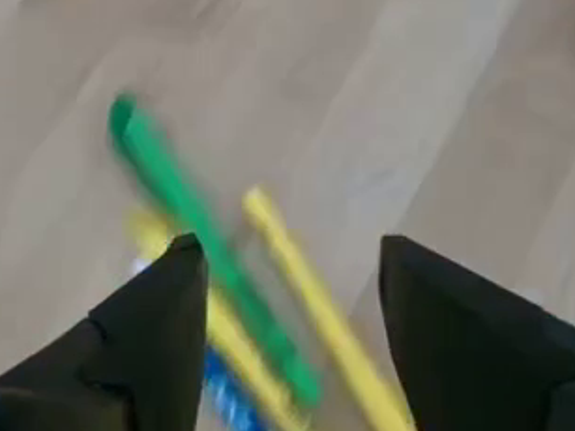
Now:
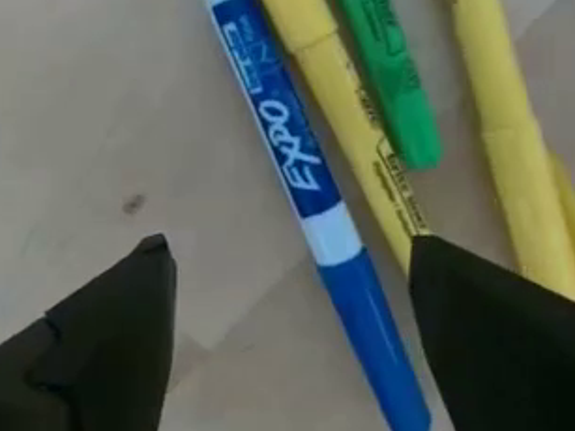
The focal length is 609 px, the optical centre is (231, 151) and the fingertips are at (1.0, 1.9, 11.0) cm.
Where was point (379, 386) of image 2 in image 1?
out of view
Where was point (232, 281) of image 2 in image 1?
out of view
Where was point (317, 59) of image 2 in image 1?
[238, 350]
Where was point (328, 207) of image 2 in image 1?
out of view
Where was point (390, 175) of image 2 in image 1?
[295, 412]
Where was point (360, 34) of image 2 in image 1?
[257, 330]
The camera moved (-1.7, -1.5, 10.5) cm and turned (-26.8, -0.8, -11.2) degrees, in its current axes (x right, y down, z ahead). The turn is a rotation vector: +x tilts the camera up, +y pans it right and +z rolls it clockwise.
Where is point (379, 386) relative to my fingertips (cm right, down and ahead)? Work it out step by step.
Match in image 1: out of view, so can't triangulate
Depth by eye ≈ 13.5 cm
Right of the camera = (x - centre x) × depth / focal length = (379 - 231) × 13.5 / 609 = 3.3 cm
Down from the camera = (y - centre y) × depth / focal length = (386 - 151) × 13.5 / 609 = 5.2 cm
From the fingertips = (right, down, depth) - fingertips = (3.3, 5.2, 13.5) - (1.0, 1.9, 11.0) = (2.3, 3.3, 2.5) cm
Between the fingers? no
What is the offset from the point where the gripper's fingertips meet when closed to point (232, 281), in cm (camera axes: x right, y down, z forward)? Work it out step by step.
Match in image 1: out of view, so can't triangulate
Depth by eye ≈ 14.6 cm
Right of the camera = (x - centre x) × depth / focal length = (232 - 231) × 14.6 / 609 = 0.0 cm
Down from the camera = (y - centre y) × depth / focal length = (281 - 151) × 14.6 / 609 = 3.1 cm
From the fingertips = (right, down, depth) - fingertips = (0.0, 3.1, 14.6) - (1.0, 1.9, 11.0) = (-1.0, 1.2, 3.6) cm
Between the fingers? no
